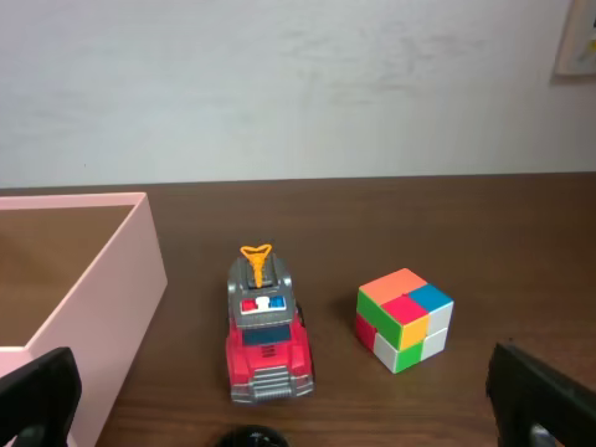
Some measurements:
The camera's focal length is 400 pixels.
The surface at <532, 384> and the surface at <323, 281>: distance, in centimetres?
around 32.2 centimetres
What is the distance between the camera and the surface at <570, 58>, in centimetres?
around 53.0 centimetres
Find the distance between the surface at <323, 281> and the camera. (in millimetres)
around 401 millimetres
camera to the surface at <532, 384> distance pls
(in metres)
around 0.081 metres
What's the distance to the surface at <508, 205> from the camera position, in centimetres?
around 53.3 centimetres
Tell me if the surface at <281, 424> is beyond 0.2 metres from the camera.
yes
